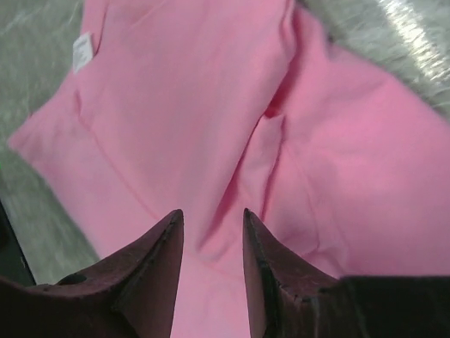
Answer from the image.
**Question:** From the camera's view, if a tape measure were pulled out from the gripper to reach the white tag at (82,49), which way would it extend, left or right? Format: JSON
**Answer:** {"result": "left"}

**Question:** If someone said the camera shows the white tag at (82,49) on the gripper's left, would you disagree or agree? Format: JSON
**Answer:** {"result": "agree"}

